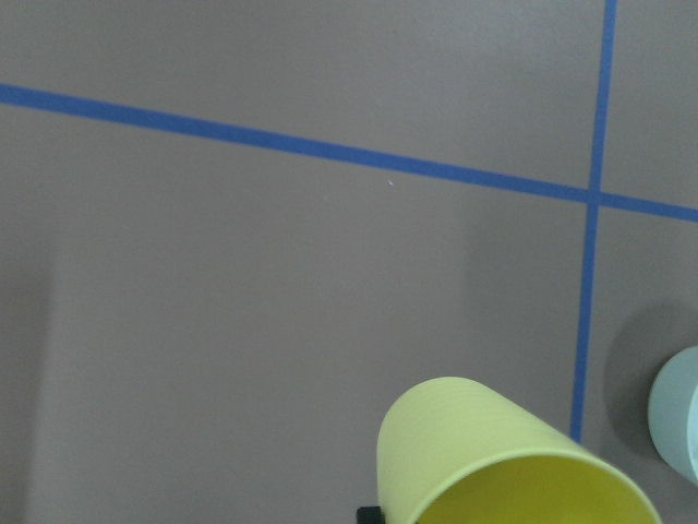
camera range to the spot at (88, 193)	27.9cm
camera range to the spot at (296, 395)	31.2cm
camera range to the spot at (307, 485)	31.4cm
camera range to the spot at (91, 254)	28.0cm
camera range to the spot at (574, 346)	36.6cm
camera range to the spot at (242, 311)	30.3cm
